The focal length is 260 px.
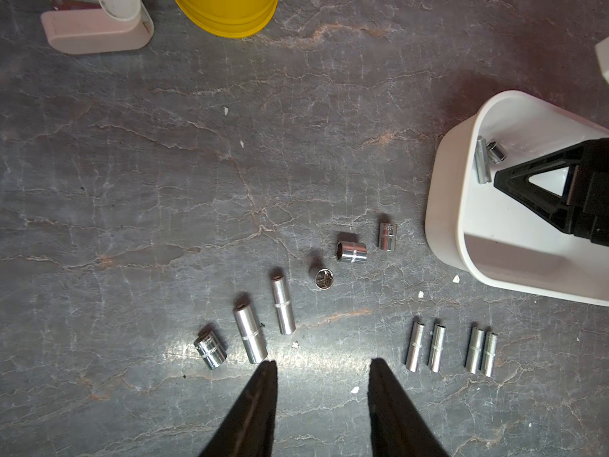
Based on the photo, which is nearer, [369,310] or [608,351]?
[369,310]

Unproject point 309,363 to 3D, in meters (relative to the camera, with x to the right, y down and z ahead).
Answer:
(0.006, 0.124, 0.253)

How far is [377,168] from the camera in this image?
0.26 meters

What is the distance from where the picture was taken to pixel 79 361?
0.708 ft

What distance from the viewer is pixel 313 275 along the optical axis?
25.1cm

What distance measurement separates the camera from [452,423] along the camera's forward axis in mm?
287

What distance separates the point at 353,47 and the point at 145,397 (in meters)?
0.35

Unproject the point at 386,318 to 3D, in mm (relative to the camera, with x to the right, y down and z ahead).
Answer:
(88, 89, 267)

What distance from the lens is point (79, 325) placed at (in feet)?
0.71

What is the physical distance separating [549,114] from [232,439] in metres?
0.33

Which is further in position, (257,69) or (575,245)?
(575,245)

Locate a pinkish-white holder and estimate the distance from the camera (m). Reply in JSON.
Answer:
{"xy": [93, 31], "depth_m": 0.191}

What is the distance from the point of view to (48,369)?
21.2 cm

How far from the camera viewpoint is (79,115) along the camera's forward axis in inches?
8.32

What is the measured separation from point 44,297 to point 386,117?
327 millimetres

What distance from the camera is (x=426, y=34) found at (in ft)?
0.88

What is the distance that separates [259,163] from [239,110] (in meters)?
0.05

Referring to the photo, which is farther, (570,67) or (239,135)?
(570,67)
